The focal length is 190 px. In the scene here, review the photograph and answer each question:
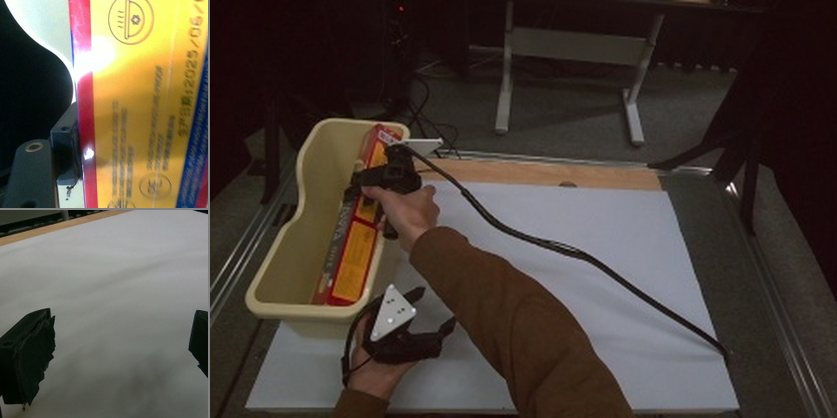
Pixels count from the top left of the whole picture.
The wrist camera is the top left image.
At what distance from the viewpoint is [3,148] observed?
2.796 ft

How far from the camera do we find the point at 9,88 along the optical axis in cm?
78.7

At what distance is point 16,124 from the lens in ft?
2.768

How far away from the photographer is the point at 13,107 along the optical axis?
81.3cm

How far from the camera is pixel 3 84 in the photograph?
0.780 m

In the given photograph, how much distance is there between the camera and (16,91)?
0.789 metres

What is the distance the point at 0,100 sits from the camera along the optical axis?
0.797 metres
